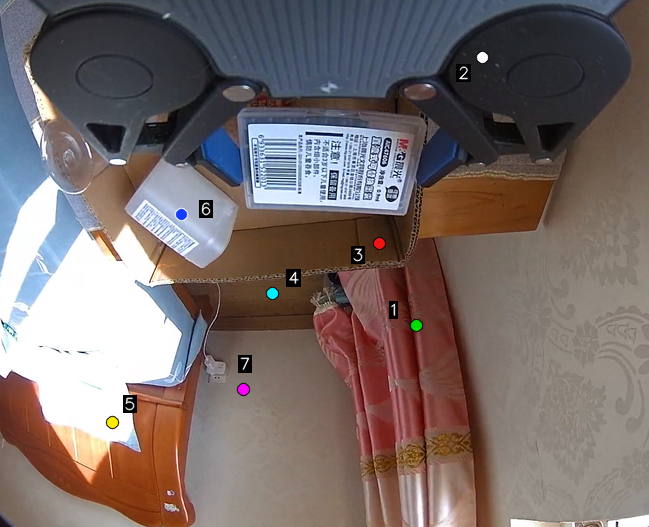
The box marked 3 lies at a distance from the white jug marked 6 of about 16.1 centimeters.
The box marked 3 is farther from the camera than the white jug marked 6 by 5.3 centimeters.
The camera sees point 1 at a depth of 69.5 centimeters.
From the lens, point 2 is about 4.4 centimeters away.
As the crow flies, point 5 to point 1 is 117.7 centimeters.
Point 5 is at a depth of 87.8 centimeters.
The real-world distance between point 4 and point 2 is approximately 128.5 centimeters.
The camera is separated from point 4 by 129.2 centimeters.
